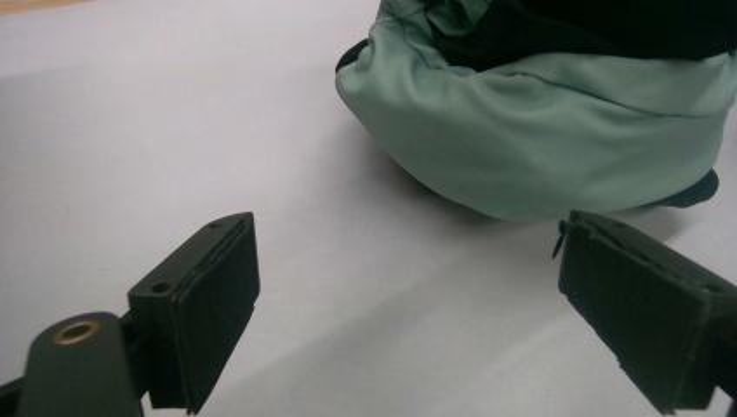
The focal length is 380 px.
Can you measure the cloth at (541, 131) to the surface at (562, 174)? approximately 1.8 centimeters
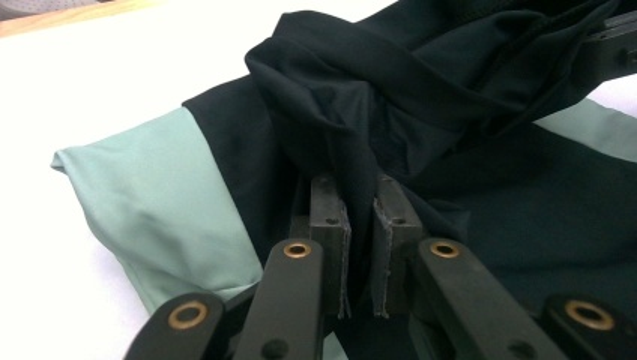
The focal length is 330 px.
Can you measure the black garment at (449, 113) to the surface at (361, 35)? approximately 5.6 centimeters
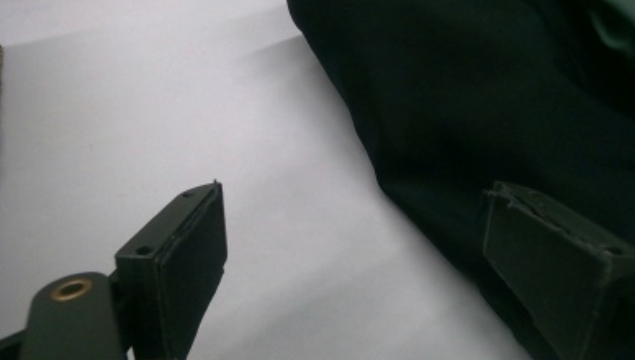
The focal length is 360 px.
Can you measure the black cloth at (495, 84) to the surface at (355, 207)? approximately 7.4 centimeters
